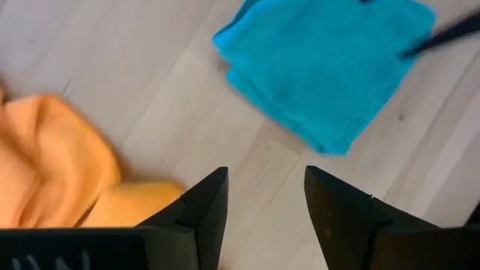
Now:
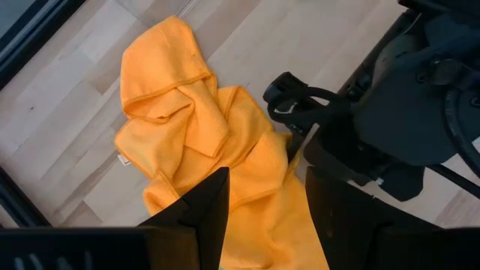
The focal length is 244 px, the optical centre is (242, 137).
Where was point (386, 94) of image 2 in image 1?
moved
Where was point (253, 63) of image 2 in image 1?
[68, 47]
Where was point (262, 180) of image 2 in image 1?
hidden
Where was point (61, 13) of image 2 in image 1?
out of view
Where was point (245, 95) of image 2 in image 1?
[61, 109]
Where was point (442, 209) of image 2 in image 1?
hidden
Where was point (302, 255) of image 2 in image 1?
out of view
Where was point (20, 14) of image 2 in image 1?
out of view
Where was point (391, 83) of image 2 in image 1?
moved
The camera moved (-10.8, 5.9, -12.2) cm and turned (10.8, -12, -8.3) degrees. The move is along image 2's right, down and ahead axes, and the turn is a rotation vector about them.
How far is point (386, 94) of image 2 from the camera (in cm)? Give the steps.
Match in image 1: it moved, so can't triangulate
Depth: about 14.9 cm
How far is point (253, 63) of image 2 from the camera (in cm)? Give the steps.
Match in image 1: (68, 47)
Lens distortion: small
Without the rotation = (68, 47) rotated by (-10.8, 12, 8.3) degrees = (151, 86)
Parallax in x = 151 - 253 = -102 px
Pixels from centre = 151 - 242 = -91 px
Depth = (focal length * move right - pixels from centre * move ahead) / parallax = (244 * (-10.8) - (-91) * (-12.2)) / (-102) = (-2635.2 - 1110.2) / (-102) = -3745.4 / (-102) = 36.7 cm
